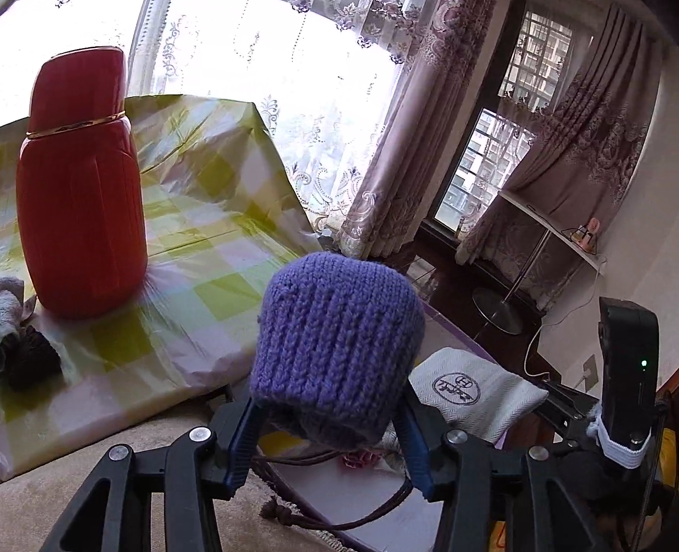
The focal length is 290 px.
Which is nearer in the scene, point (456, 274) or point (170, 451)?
point (170, 451)

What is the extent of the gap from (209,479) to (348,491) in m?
0.20

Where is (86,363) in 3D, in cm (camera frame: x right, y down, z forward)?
(-20.3, 6.5, 15.8)

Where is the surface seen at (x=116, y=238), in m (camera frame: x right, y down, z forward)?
(-0.173, -0.034, 0.177)

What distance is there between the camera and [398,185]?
4.122 ft

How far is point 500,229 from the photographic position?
179.3 cm

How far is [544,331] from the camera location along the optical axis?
150.2 cm

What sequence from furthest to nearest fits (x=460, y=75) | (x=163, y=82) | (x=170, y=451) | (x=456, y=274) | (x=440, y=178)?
(x=456, y=274) → (x=440, y=178) → (x=460, y=75) → (x=163, y=82) → (x=170, y=451)

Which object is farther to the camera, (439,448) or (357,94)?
(357,94)

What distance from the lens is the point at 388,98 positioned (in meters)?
1.10

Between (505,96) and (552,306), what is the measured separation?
4.664ft

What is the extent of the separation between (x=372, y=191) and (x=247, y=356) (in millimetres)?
1129

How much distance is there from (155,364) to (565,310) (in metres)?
1.94

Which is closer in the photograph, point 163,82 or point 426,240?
point 163,82

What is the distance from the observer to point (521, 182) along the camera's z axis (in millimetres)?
1467

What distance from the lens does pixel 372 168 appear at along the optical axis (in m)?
1.22

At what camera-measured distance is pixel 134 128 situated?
0.44 m

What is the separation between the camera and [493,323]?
1.54 metres

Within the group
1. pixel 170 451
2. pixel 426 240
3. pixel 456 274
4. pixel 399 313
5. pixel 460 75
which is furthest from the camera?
pixel 426 240

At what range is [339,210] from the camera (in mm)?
1437

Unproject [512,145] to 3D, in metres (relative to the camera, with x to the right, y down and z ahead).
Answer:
(1.128, -0.876, 1.524)

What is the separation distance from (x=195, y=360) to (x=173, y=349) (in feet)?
0.07

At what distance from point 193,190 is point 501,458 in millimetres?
489
